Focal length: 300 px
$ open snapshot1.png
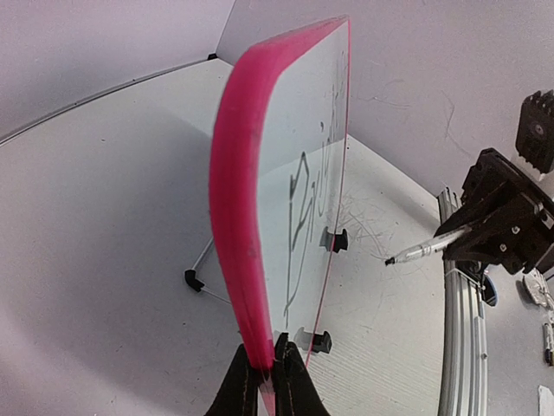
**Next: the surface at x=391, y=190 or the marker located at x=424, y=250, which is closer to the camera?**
marker located at x=424, y=250

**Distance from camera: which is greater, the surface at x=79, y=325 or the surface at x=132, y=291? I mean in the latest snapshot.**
surface at x=132, y=291

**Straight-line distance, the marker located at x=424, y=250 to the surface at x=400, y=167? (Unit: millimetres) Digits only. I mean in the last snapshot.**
616

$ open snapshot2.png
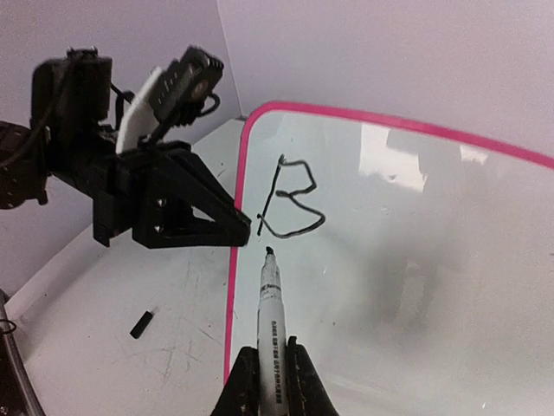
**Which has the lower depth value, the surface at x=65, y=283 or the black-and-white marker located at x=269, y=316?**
black-and-white marker located at x=269, y=316

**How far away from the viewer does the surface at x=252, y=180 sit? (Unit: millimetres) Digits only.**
182

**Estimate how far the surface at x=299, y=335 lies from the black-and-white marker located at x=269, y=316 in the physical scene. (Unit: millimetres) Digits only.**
108

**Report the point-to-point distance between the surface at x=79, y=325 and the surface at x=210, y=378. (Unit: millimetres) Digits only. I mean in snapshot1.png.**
134

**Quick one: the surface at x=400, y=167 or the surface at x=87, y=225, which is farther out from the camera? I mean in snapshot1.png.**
surface at x=400, y=167

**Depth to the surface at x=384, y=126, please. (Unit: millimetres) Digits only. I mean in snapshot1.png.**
681

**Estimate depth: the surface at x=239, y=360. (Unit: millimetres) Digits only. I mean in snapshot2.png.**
78

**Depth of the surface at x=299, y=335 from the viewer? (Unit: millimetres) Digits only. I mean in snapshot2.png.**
192

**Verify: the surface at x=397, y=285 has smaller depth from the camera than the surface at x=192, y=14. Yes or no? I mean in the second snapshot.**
yes

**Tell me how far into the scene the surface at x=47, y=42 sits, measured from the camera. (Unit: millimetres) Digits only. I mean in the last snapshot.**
370

